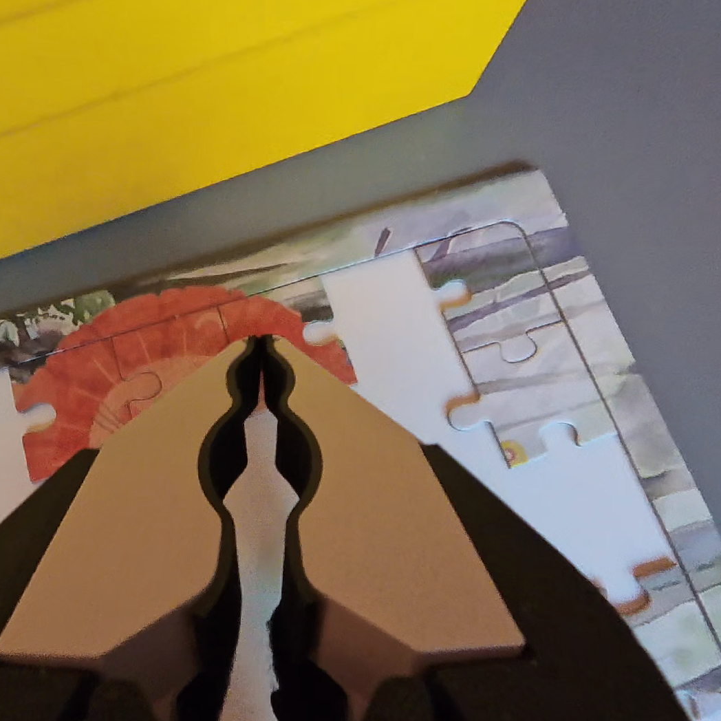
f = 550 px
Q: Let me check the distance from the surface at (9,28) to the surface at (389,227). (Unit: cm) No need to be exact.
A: 11 centimeters.
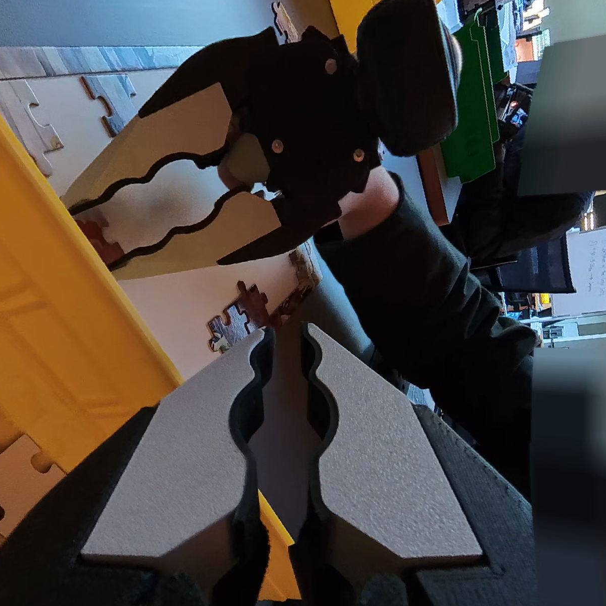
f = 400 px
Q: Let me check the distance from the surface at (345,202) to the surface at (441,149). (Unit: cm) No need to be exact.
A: 81 centimeters.
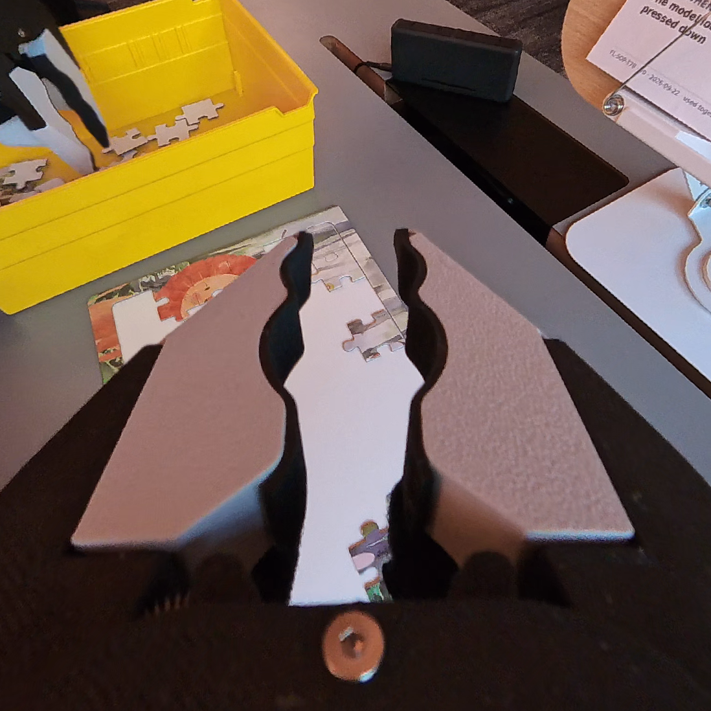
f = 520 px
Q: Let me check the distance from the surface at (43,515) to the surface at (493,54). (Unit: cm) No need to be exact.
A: 52 centimeters.
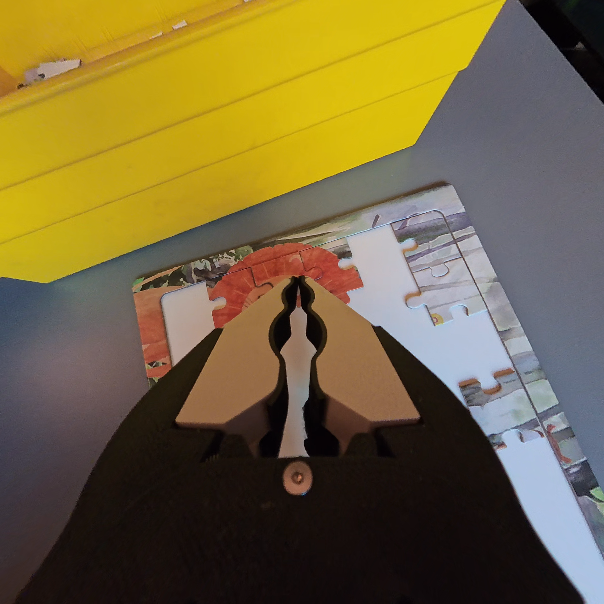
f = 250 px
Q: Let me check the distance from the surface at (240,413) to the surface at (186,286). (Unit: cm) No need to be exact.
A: 12 centimeters.
